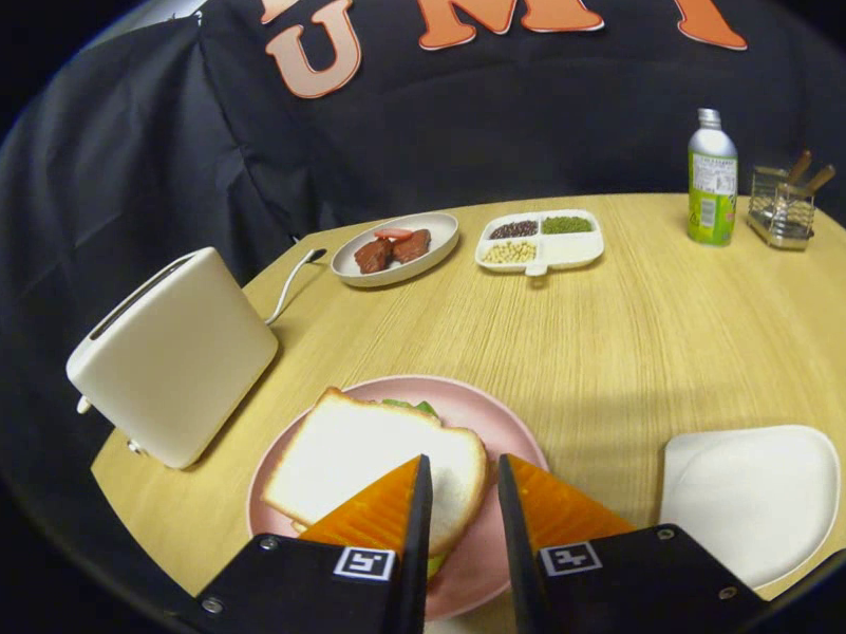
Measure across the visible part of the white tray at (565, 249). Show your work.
True span ≈ 16.5 cm
Opposite edges: (475, 249), (603, 237)
Span in the image = √((603 - 475)² + (249 - 237)²) = 129 px
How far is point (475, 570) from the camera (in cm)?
13.8
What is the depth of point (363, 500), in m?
0.105
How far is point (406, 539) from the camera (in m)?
0.081
